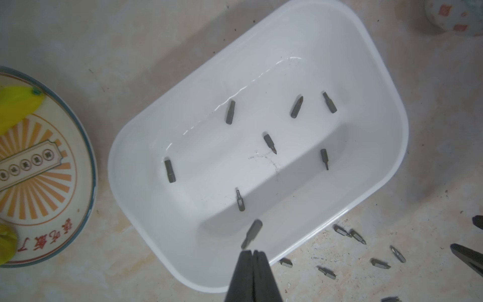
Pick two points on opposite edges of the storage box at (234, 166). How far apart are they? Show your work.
Physical span ≈ 23.7 cm
Opposite edges: (141, 235), (381, 59)
Span in the image = sqrt((381 - 141)^2 + (235 - 59)^2) = 298 px
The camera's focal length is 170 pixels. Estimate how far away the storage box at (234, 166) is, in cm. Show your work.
Depth = focal length * physical span / span in the image = 170 * 23.7 / 298 = 13.5 cm
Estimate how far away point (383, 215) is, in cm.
21.7
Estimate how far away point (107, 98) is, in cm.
19.1
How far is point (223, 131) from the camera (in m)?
0.197
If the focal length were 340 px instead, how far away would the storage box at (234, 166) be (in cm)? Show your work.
Depth = focal length * physical span / span in the image = 340 * 23.7 / 298 = 27.0 cm
